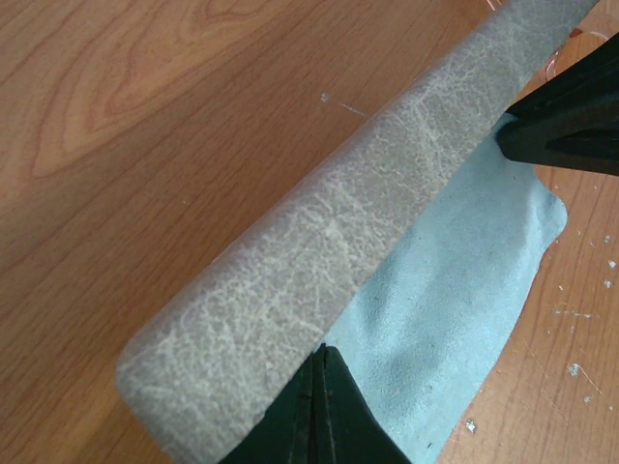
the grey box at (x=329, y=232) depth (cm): 6
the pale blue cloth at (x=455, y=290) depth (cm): 13
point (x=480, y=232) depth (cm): 14
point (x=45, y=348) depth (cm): 11
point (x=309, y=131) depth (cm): 16
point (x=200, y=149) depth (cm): 14
